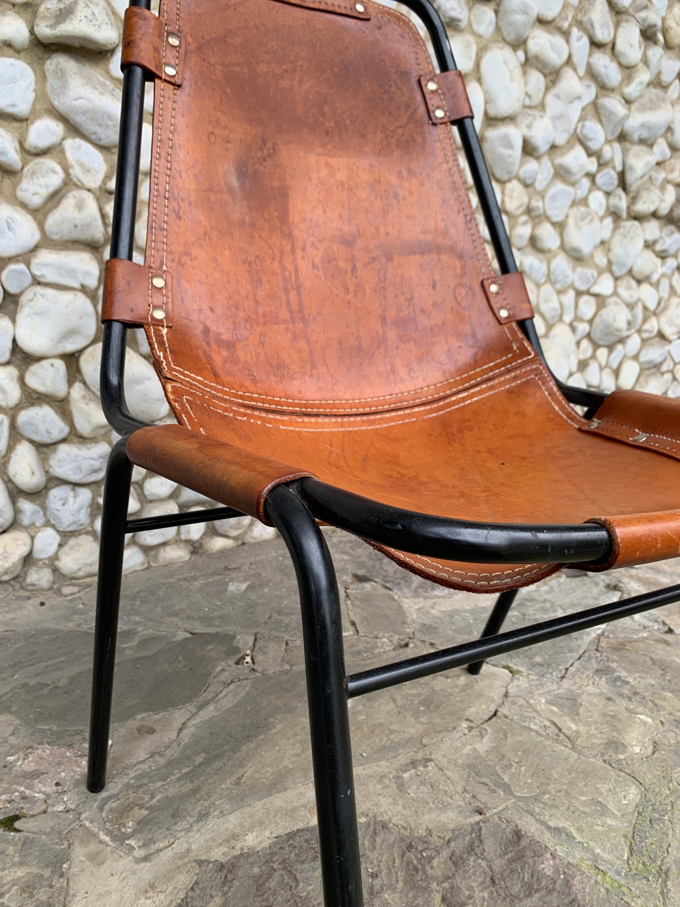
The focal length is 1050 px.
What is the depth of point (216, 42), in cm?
114.8
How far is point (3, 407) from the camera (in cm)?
148.4
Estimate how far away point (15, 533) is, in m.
1.535
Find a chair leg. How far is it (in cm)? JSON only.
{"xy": [106, 610], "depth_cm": 104.3}
